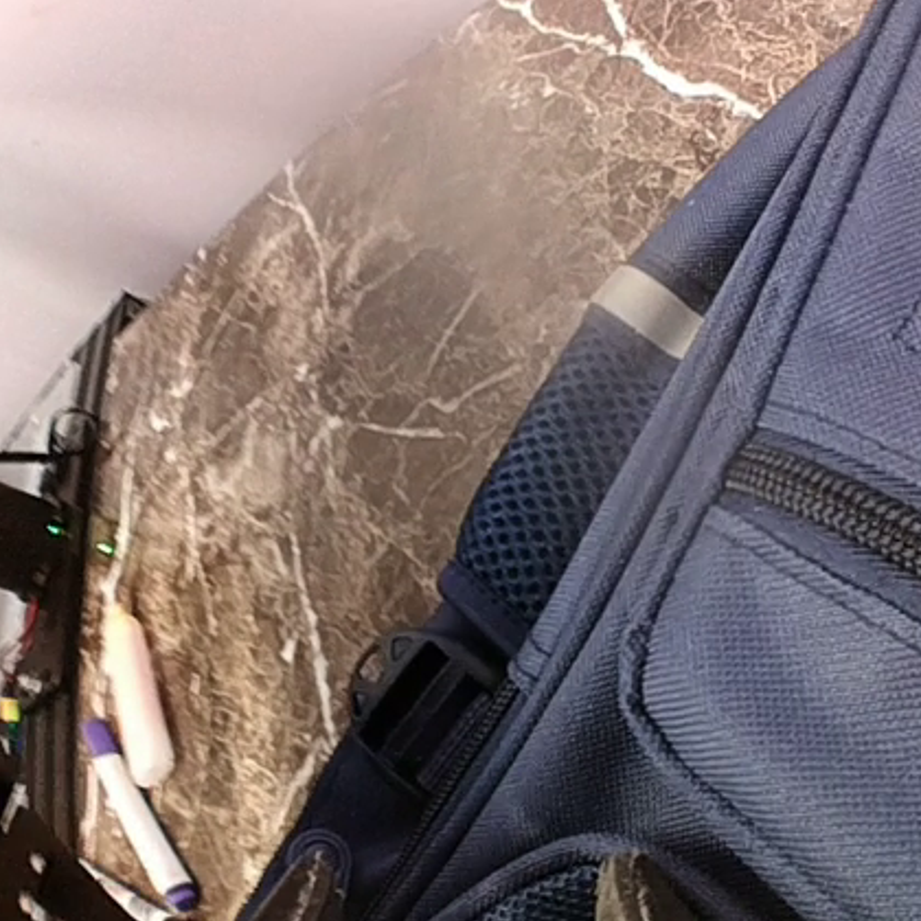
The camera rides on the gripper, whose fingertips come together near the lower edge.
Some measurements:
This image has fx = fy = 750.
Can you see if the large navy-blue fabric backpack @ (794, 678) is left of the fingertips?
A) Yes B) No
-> B
